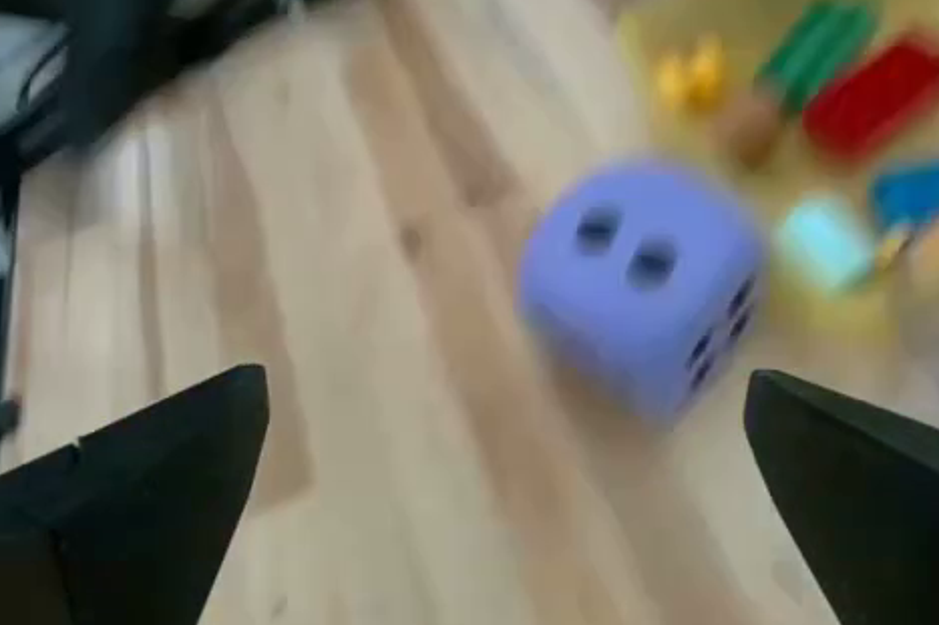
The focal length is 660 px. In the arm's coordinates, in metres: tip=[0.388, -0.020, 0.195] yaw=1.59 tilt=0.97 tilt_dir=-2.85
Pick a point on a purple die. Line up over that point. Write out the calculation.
Purple die: at (642, 252)
Spot straight below the gripper: (652, 570)
Gap right in the image ≈ 0.021 m
Gap up in the image ≈ 0.101 m
Image right, in the arm's axes = (cos(yaw), sin(yaw)) = (cos(1.59), sin(1.59)) = (-0.019, 1.000)
Image up, in the arm's axes = (-sin(yaw), cos(yaw)) = (-1.000, -0.019)
Move = gap right × image right + gap up × image up = 0.021 × (-0.019, 1.000) + 0.101 × (-1.000, -0.019) = (-0.101, 0.019) m
Target = tip + move = (0.388, -0.020) + (-0.101, 0.019) = (0.287, -0.001) m
Length of the move = √((-0.101)² + 0.019²) = 0.103 m
Lined up to begin with (within 0.02 m)? 0.103 ≥ 0.02, so no
